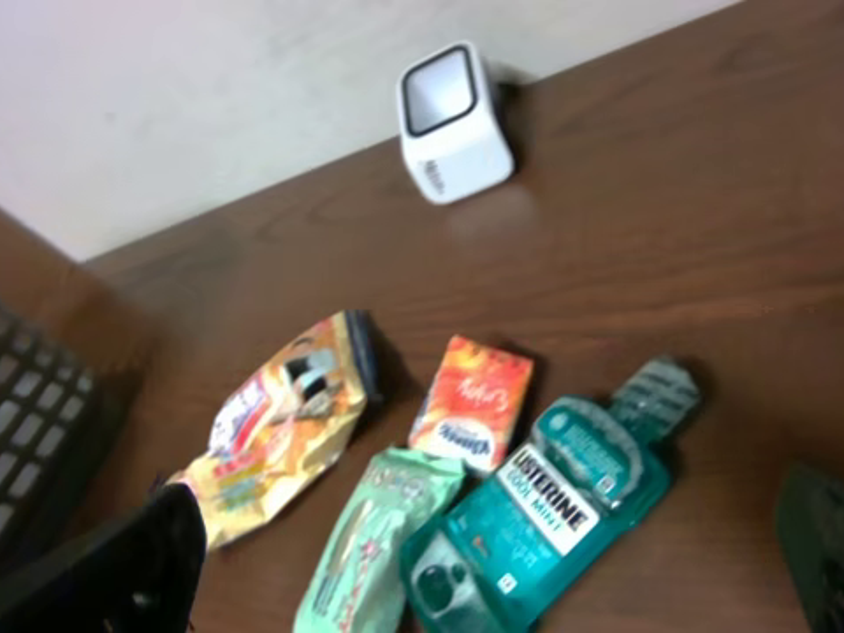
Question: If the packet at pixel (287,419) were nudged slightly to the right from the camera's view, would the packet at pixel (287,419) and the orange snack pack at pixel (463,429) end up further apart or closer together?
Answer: closer together

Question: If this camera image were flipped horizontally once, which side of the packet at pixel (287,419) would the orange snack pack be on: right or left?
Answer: left

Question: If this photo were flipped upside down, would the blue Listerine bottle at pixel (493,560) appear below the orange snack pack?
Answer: no

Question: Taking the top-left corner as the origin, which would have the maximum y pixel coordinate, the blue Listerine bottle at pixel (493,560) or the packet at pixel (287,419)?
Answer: the blue Listerine bottle

